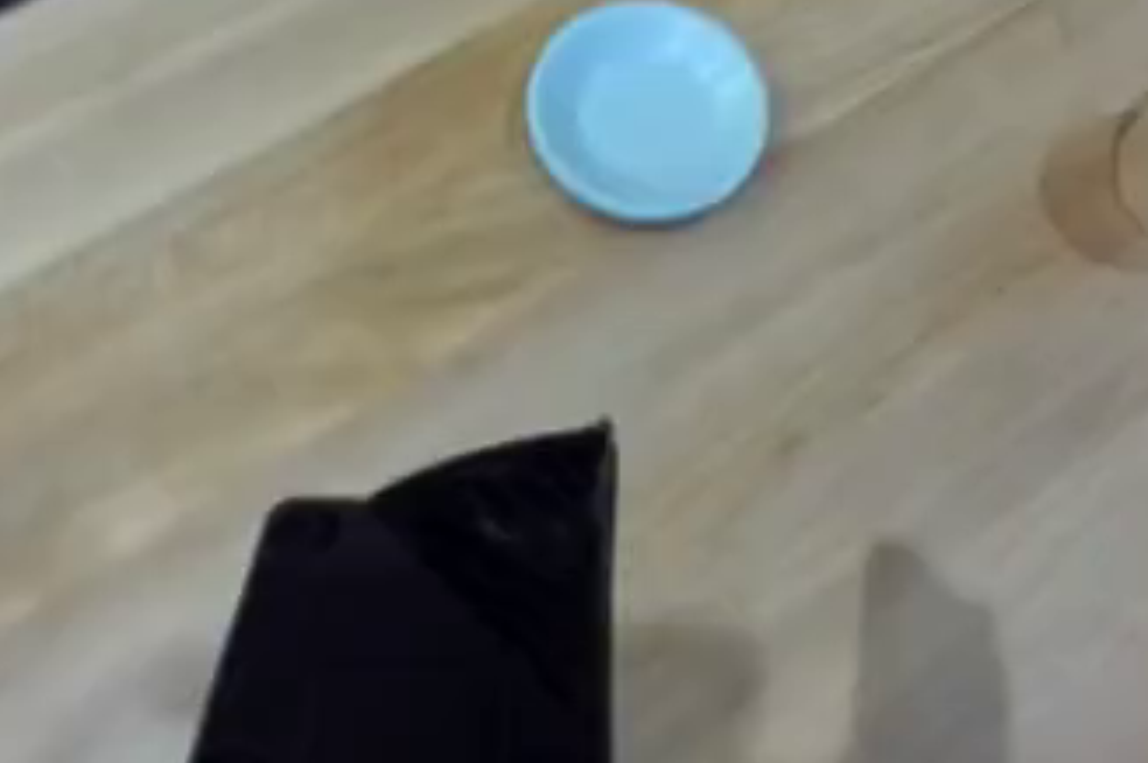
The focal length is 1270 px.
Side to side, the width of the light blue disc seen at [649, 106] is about 8.2cm.
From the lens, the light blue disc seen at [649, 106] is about 42.9cm away.
